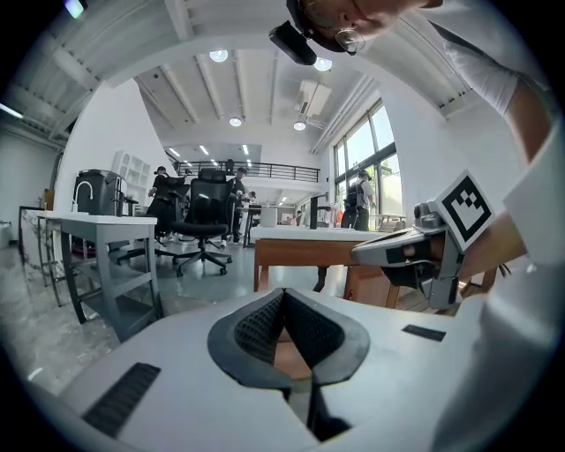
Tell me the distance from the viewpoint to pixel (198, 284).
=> Pixel (198, 284) sits about 89.5 cm away.
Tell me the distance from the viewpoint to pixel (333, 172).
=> Pixel (333, 172) sits about 604.6 cm away.
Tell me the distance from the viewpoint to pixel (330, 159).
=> Pixel (330, 159) sits about 601.6 cm away.
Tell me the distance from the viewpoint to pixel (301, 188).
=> Pixel (301, 188) sits about 688.1 cm away.
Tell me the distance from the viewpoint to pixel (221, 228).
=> Pixel (221, 228) sits about 114.5 cm away.
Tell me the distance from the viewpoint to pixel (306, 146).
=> Pixel (306, 146) sits about 695.4 cm away.
